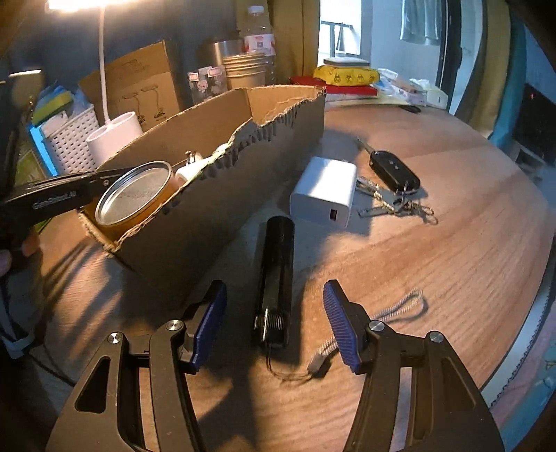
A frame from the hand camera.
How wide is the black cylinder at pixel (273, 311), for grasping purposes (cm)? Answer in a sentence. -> Side to side, the width of the black cylinder at pixel (273, 311) is about 1.9 cm.
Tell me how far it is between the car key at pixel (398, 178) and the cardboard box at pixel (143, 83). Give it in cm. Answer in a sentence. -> A string stretched from the car key at pixel (398, 178) to the cardboard box at pixel (143, 83) would measure 37.7 cm.
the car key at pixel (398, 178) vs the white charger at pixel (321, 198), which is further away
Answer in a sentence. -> Comparing how far the car key at pixel (398, 178) and the white charger at pixel (321, 198) are from the camera, the farther is the car key.
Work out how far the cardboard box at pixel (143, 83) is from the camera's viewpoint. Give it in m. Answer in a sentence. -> The camera sees the cardboard box at pixel (143, 83) at a depth of 0.235 m.
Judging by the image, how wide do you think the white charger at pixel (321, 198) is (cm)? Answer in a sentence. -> To grasp the white charger at pixel (321, 198), the gripper must open about 4.4 cm.
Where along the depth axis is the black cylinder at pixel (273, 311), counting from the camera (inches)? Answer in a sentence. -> In camera coordinates, the black cylinder at pixel (273, 311) has a depth of 4.1 in.
